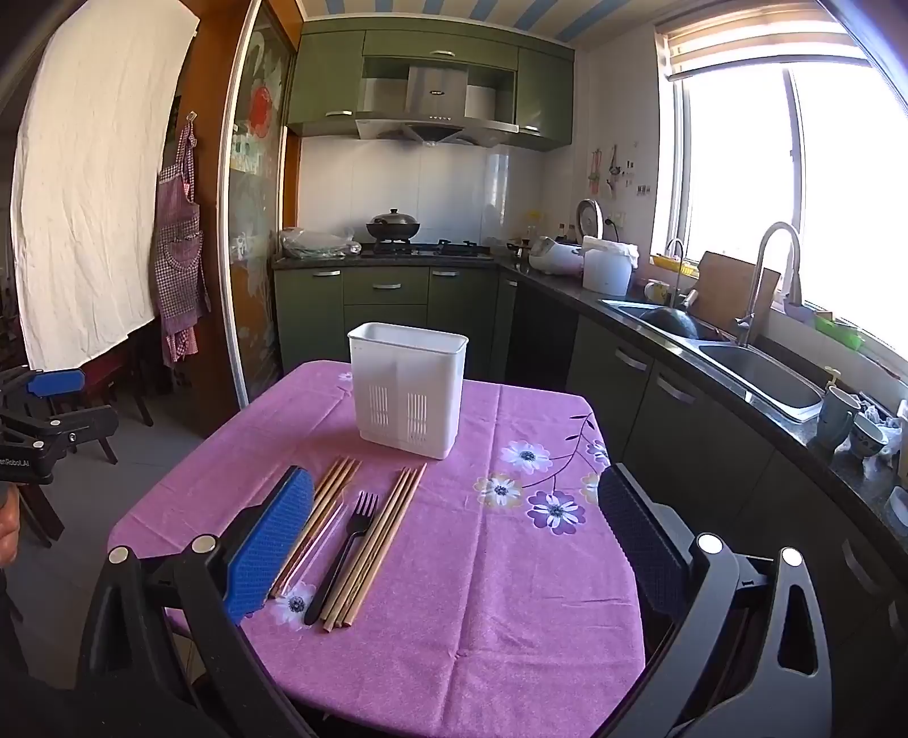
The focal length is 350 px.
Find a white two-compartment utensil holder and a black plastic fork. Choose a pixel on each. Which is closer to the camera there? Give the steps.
White two-compartment utensil holder: at (408, 372), depth: about 41.0 cm
Black plastic fork: at (357, 524), depth: about 34.2 cm
Comparison: 34.2 < 41.0
Closer: black plastic fork
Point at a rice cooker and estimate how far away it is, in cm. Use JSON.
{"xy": [553, 257], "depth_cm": 151.3}
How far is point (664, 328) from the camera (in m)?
0.927
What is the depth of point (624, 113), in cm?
132.6
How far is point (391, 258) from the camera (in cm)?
180.8
